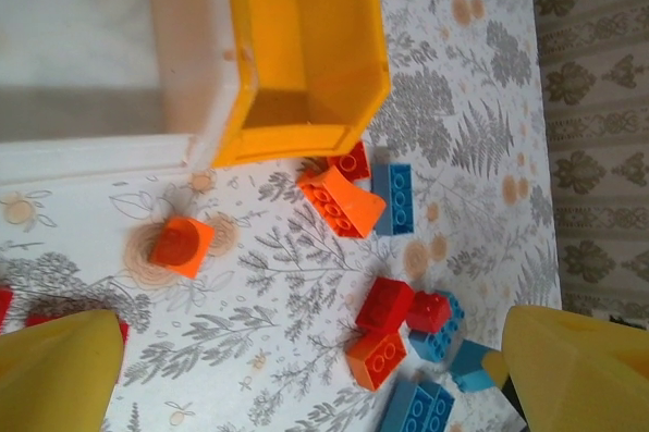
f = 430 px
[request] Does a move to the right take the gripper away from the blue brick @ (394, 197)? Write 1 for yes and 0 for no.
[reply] 0
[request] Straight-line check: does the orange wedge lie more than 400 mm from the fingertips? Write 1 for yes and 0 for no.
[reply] 0
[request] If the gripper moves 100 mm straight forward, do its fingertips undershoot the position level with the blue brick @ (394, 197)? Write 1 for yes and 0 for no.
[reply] 1
